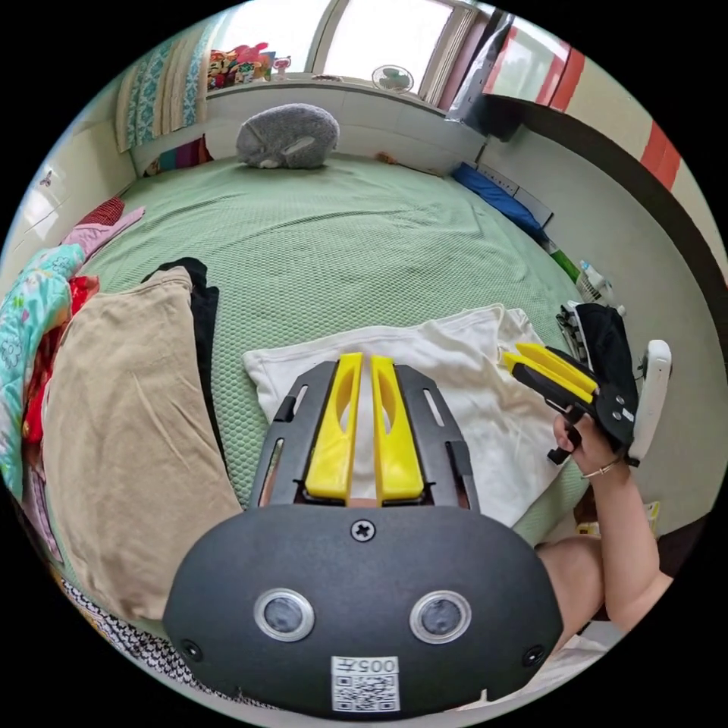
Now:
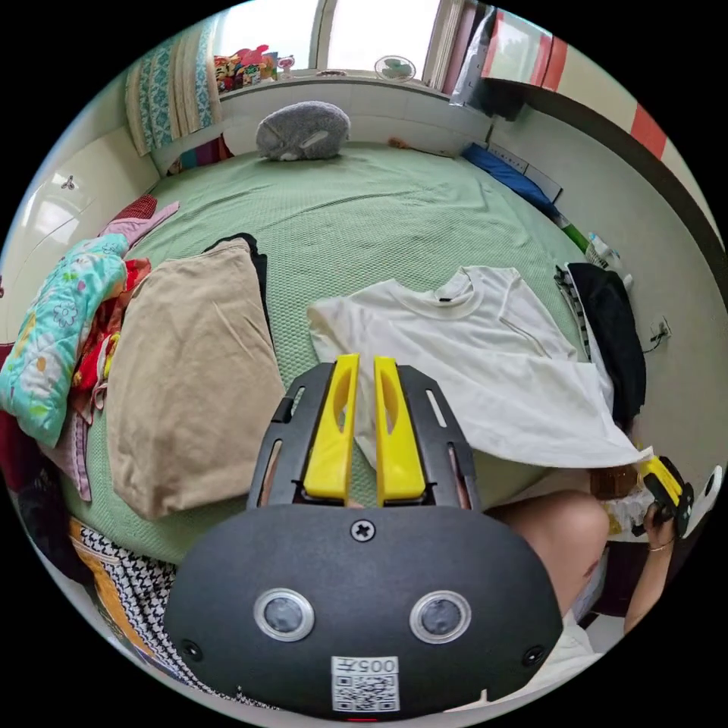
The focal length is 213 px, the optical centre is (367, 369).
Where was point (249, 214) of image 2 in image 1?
[211, 229]
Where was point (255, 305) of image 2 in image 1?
[187, 382]
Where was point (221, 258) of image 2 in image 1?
[151, 299]
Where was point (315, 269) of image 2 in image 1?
[281, 312]
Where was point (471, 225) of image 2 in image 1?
[470, 255]
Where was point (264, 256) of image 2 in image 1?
[215, 290]
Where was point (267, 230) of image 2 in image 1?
[226, 251]
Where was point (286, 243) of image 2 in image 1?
[246, 271]
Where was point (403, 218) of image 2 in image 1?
[394, 242]
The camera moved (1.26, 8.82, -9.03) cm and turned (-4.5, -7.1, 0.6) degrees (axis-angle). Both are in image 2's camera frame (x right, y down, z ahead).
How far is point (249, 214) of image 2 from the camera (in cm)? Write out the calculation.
Match in image 1: (211, 229)
Lens distortion: too large to triangulate
Depth ~ 44.0 cm
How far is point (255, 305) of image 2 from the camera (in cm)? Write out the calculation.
Match in image 1: (187, 382)
Lens distortion: too large to triangulate
Depth ~ 26.0 cm
